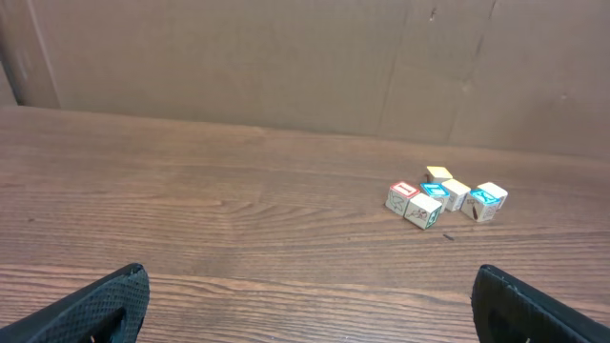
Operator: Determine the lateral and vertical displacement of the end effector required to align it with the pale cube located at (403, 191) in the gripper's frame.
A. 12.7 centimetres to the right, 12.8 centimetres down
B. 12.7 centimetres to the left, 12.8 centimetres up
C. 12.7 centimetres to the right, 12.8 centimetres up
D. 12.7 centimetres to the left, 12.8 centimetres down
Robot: A
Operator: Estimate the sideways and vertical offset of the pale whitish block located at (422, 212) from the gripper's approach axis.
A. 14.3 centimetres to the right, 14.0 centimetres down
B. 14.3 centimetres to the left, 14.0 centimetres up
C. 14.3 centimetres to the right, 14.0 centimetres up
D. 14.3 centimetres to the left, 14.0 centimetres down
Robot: A
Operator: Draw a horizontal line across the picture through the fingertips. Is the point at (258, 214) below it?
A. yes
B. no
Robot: B
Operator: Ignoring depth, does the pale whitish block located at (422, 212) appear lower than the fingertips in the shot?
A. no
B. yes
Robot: A
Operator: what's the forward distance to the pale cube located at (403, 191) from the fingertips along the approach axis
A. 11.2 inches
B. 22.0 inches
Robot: A
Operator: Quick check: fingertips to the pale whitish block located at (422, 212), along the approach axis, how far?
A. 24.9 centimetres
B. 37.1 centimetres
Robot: A
